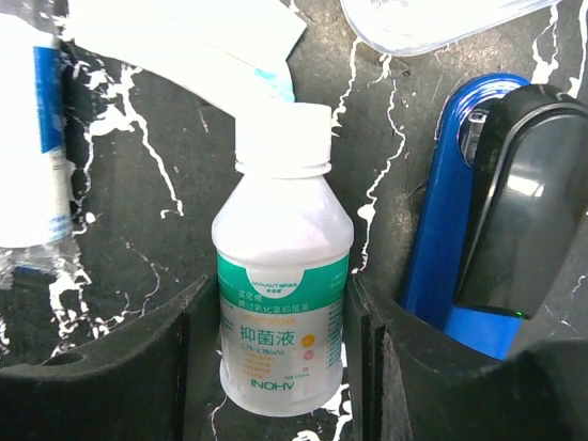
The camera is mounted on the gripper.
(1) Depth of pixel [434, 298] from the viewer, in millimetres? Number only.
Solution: 162
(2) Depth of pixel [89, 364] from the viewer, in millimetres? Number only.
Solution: 68
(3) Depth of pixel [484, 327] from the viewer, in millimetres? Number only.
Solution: 130
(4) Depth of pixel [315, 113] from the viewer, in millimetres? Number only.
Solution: 114
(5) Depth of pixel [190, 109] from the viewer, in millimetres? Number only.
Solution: 171
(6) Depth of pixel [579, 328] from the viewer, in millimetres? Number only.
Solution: 176
